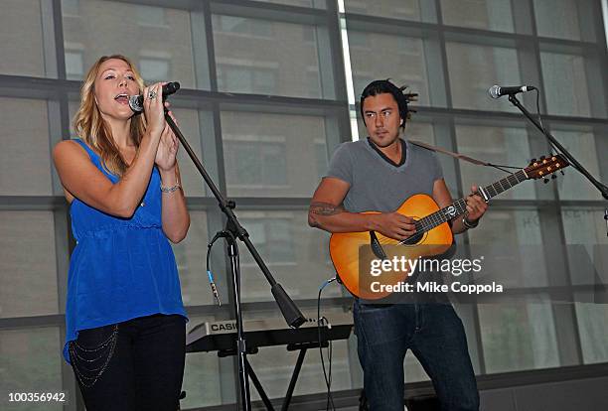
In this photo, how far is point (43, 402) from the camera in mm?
3975

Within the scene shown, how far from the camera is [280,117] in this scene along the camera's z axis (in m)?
4.88

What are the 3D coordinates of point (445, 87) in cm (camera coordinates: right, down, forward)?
(93, -78, 539)

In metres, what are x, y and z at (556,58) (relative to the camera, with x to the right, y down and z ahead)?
(1.83, -1.07, 5.91)

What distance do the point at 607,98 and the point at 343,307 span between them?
2.70 metres

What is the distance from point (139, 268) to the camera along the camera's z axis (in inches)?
79.8

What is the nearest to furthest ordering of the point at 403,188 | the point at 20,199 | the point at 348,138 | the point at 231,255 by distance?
the point at 231,255 → the point at 403,188 → the point at 20,199 → the point at 348,138

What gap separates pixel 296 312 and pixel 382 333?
819 mm

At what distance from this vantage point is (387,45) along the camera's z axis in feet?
17.4

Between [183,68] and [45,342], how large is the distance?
1.69 m

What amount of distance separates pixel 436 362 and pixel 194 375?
197 centimetres

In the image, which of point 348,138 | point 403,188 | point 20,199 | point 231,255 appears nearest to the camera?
point 231,255

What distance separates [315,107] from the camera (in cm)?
495

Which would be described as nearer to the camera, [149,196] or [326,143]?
[149,196]

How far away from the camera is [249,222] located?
15.3ft

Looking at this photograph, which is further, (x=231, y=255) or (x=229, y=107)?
(x=229, y=107)

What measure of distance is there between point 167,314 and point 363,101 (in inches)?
55.7

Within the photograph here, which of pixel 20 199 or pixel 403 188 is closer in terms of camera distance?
pixel 403 188

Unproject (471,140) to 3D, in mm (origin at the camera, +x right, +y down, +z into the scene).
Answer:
(1118, -435, 5457)

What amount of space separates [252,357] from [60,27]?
6.67 feet

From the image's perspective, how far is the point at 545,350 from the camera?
5.39 meters

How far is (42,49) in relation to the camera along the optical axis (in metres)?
4.23

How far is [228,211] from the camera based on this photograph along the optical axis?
2.08 meters
